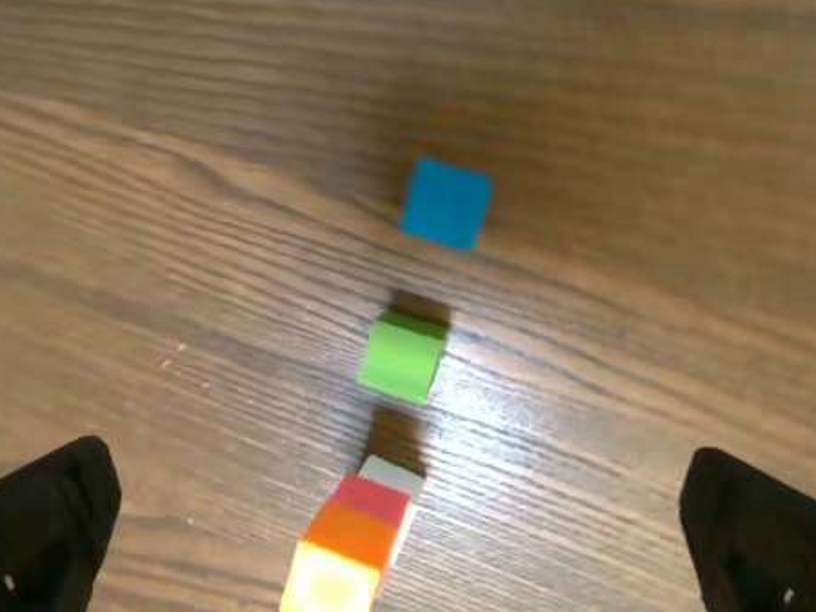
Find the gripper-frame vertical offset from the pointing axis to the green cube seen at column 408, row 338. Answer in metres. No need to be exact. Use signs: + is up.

-0.04

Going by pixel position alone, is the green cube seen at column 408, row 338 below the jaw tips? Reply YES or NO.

NO.

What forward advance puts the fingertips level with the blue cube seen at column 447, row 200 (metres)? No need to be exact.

0.12

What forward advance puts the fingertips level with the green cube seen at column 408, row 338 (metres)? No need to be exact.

0.11

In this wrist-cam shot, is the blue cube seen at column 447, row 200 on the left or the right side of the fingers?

right

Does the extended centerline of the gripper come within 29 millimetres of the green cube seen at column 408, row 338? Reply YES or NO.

NO.

